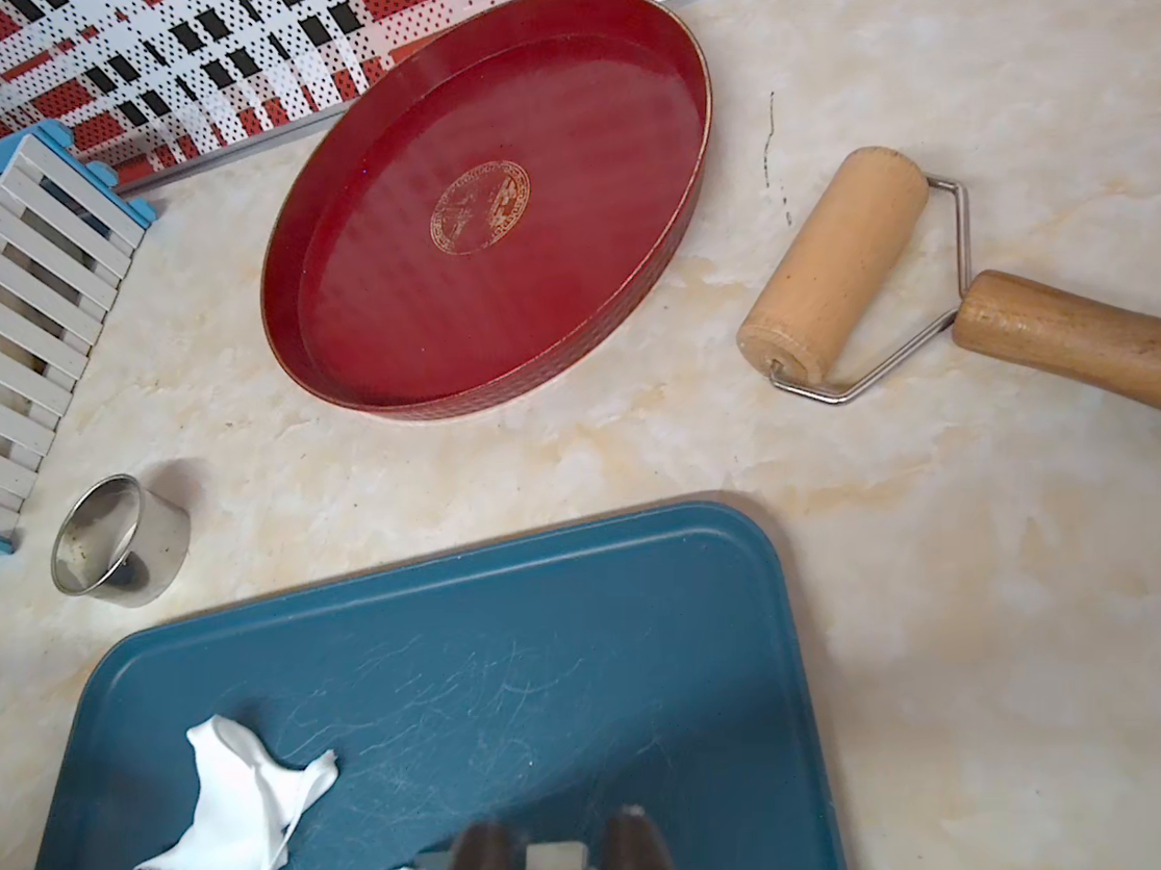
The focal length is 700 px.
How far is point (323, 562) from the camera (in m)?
0.378
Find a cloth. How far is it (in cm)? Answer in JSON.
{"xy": [225, 859], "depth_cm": 31.4}
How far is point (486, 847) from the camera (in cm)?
7.8
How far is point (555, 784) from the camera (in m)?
0.274
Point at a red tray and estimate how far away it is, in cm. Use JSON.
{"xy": [489, 204], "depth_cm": 44.0}
